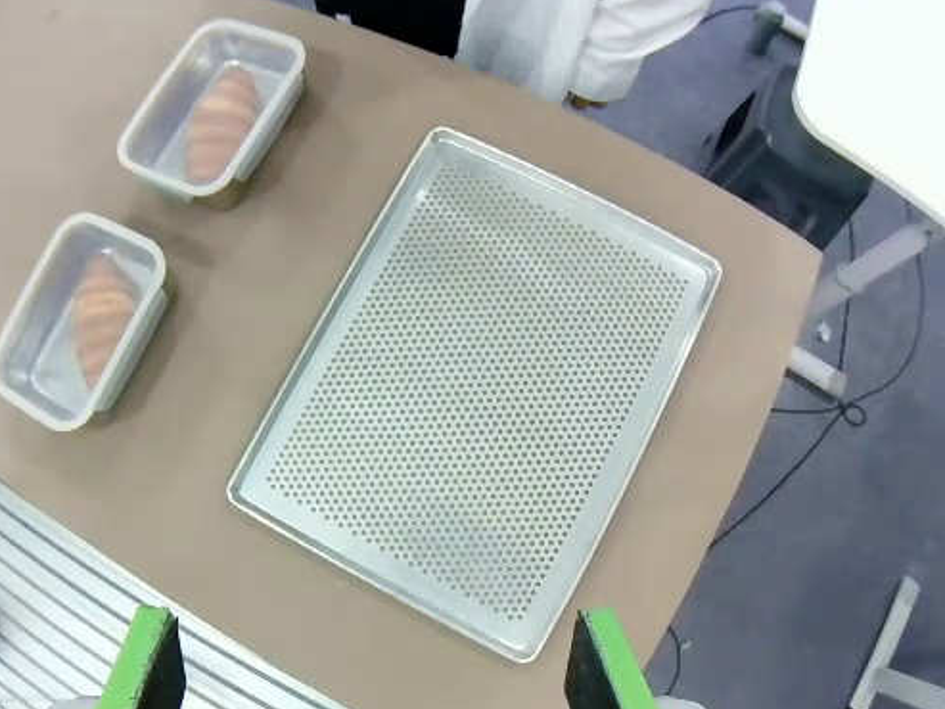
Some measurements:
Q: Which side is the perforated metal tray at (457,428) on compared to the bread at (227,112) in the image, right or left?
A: right
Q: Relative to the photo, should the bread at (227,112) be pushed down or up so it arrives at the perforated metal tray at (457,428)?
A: down
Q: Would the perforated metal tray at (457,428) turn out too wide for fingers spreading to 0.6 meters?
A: no
